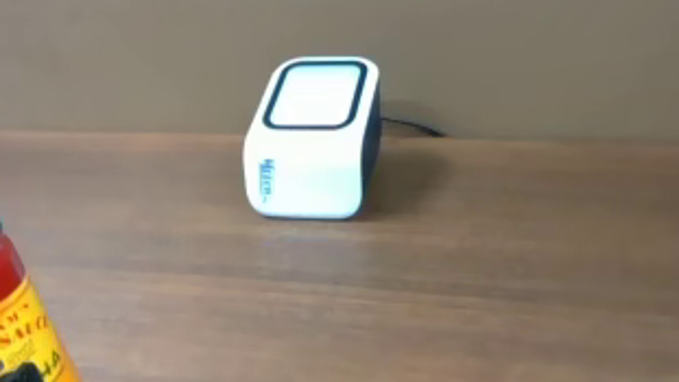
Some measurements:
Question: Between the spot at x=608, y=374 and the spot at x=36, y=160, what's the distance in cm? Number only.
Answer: 55.4

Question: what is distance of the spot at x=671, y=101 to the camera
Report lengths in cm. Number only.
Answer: 57.6

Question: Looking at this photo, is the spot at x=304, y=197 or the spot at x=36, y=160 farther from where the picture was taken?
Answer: spot at x=36, y=160

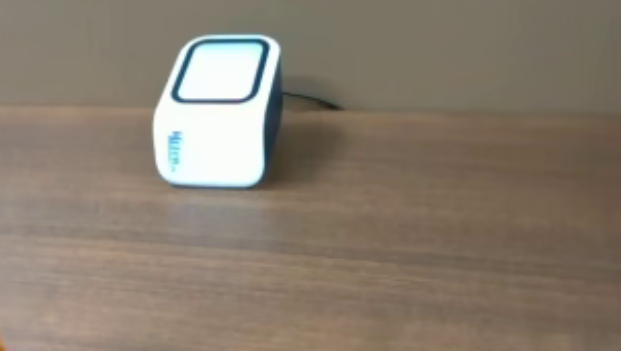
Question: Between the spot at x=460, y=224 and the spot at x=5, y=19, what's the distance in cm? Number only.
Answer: 50.5

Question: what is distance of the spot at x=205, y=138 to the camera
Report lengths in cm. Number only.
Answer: 50.8

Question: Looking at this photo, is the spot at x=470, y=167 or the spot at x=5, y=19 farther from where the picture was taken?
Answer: spot at x=5, y=19

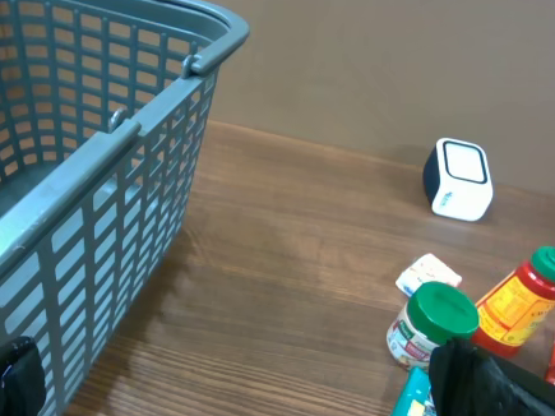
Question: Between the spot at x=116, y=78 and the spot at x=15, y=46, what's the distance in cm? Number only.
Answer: 12.3

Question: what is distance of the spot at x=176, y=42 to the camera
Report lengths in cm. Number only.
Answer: 43.7

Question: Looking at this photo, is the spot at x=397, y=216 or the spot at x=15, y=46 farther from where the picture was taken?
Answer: spot at x=397, y=216

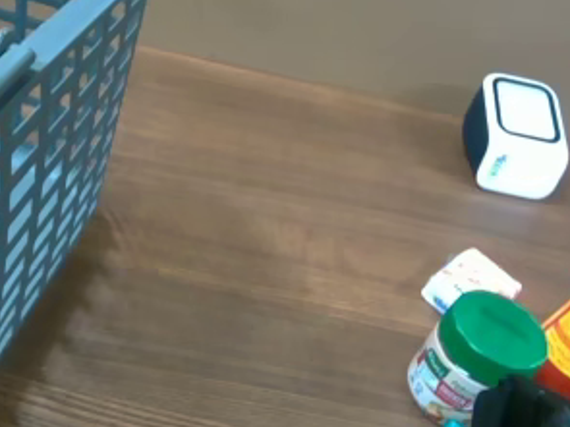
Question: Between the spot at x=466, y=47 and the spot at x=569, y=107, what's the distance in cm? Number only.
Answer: 16.2

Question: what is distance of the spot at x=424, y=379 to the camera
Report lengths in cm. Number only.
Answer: 47.5

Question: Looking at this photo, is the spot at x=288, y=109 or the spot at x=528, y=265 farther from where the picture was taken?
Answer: spot at x=288, y=109

